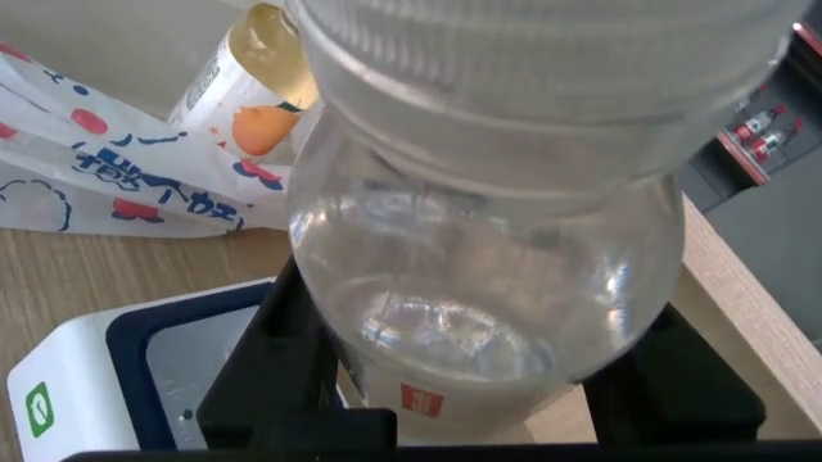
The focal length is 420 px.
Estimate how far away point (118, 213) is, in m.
0.246
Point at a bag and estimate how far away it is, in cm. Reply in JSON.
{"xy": [107, 173], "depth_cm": 21.9}
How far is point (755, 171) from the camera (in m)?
1.703
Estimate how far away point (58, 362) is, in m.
0.155
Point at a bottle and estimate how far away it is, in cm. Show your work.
Position in the image: (249, 95)
Edges: (210, 59), (309, 104)
Span in the image = sqrt((309 - 210)**2 + (104 - 59)**2) = 109 px
True span ~ 6.1 cm
Distance = focal length * true span / span in the image = 420 * 6.1 / 109 = 23.5 cm
